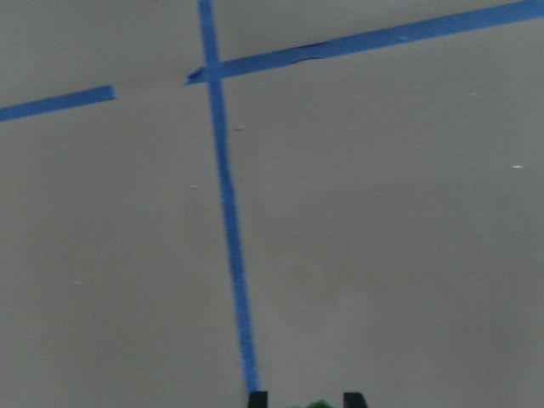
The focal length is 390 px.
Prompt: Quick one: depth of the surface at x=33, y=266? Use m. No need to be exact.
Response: around 0.29 m

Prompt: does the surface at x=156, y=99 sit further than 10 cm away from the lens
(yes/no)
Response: yes

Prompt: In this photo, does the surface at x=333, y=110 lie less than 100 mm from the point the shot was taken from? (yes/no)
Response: no

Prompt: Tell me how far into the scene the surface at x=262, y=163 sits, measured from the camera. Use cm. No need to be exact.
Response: around 25 cm

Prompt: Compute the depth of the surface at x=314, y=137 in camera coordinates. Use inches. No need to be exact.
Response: around 9 in

